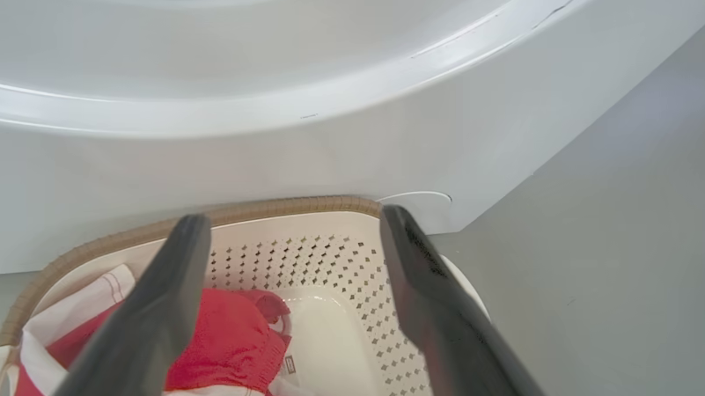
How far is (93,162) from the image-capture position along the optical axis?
0.747 feet

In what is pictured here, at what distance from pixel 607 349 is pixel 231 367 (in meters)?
0.39

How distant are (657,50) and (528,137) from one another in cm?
9.4

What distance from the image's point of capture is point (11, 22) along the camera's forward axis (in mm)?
155

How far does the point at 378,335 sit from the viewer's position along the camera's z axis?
0.40 metres

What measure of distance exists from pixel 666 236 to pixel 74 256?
66.4cm

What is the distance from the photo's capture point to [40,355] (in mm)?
237

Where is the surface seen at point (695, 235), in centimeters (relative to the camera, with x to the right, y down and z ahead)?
(44.6, 4.7, 61.0)

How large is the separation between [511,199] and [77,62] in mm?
489

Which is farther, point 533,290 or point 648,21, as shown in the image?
point 533,290

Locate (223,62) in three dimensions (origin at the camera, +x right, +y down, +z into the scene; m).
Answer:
(-0.065, -0.068, 0.205)

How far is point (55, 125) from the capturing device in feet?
0.65

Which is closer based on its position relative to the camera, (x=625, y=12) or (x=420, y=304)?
(x=420, y=304)

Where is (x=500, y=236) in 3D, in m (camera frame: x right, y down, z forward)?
(0.165, 0.042, 0.521)

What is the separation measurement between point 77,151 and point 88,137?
0.047 feet

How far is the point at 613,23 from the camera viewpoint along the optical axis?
22.1 cm

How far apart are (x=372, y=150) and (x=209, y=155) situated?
0.11m

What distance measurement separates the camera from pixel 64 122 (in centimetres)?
20.1

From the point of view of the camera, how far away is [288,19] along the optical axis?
0.19 m

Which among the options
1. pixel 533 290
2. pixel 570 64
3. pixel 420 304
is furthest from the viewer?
pixel 533 290

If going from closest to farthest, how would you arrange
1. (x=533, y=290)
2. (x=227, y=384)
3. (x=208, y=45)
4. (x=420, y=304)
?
(x=420, y=304)
(x=208, y=45)
(x=227, y=384)
(x=533, y=290)

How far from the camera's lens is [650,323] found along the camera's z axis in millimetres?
525
